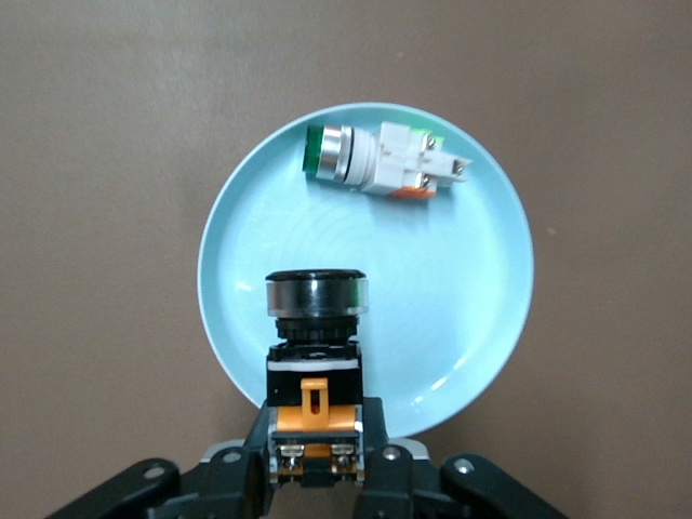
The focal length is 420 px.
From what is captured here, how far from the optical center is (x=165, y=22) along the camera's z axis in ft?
0.68

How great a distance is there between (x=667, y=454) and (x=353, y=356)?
28.6 cm

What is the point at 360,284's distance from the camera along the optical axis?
145 mm

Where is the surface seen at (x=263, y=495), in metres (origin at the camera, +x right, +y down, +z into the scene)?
(-0.026, 0.070, 0.126)

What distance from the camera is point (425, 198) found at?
22.6cm

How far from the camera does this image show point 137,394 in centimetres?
22.2

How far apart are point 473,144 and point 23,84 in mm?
224

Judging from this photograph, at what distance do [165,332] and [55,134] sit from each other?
11.2cm

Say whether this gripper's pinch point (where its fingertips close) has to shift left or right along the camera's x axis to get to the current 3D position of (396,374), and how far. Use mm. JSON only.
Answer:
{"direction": "right", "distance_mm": 38}

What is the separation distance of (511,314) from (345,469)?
6.16 inches

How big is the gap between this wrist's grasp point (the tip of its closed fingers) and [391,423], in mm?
89

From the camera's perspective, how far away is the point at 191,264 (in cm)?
22.1

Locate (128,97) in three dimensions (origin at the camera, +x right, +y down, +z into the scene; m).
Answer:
(-0.111, -0.083, 0.208)

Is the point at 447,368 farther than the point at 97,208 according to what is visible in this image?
Yes

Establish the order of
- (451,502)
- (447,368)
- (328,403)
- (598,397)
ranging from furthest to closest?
1. (598,397)
2. (447,368)
3. (328,403)
4. (451,502)

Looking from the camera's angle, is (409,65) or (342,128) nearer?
(342,128)

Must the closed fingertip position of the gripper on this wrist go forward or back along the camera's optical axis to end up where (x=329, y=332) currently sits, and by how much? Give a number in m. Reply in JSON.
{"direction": "back", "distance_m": 0.028}

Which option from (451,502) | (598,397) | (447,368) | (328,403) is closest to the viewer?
(451,502)

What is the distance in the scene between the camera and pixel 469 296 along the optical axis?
248 millimetres

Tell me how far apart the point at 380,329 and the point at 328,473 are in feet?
0.39

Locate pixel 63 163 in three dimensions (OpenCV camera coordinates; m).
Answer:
(-0.142, -0.050, 0.205)

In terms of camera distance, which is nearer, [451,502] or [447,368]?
[451,502]

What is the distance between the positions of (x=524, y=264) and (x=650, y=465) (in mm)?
180

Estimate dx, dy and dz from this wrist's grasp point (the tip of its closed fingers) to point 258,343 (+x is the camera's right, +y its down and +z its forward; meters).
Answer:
(-0.039, -0.019, 0.064)

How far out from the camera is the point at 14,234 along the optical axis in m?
0.20

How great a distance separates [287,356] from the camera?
132mm

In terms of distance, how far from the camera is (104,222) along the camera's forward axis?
211mm
